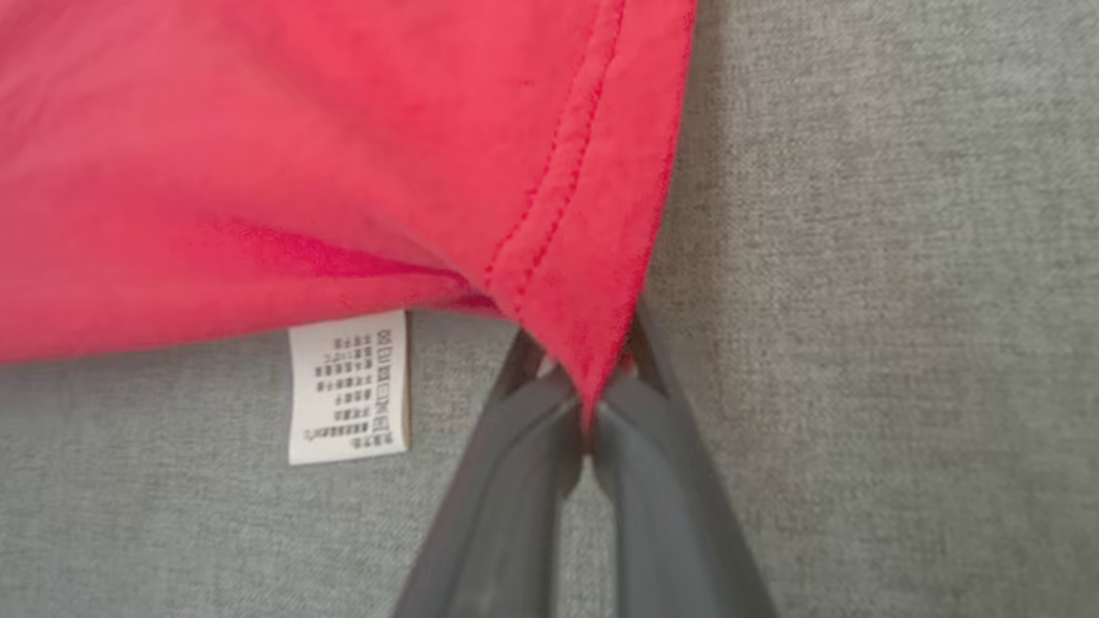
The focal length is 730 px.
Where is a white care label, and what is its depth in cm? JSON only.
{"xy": [349, 389], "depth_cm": 13.5}
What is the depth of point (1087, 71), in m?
0.10
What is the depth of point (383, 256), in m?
0.14
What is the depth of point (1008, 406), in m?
0.09
